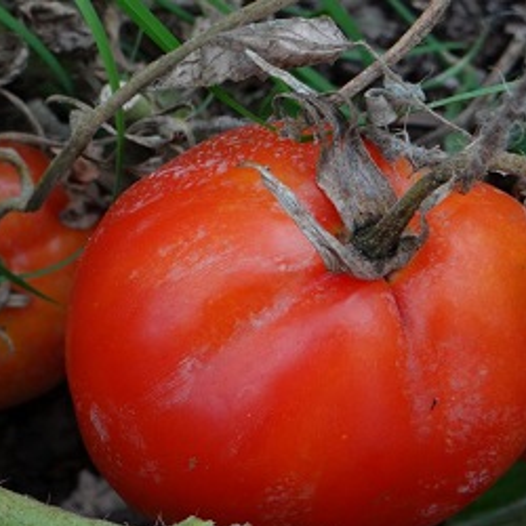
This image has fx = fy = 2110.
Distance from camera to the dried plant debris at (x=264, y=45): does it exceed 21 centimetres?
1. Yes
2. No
1
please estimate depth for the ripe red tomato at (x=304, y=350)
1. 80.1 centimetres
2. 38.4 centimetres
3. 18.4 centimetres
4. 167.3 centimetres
2
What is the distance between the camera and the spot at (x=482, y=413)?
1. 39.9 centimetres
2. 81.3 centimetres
1
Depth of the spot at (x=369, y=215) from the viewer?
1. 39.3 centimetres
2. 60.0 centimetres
1
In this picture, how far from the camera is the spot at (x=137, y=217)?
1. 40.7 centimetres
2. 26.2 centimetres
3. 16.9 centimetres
1
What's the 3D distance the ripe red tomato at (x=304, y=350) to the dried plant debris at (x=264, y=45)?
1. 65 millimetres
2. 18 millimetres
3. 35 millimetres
1
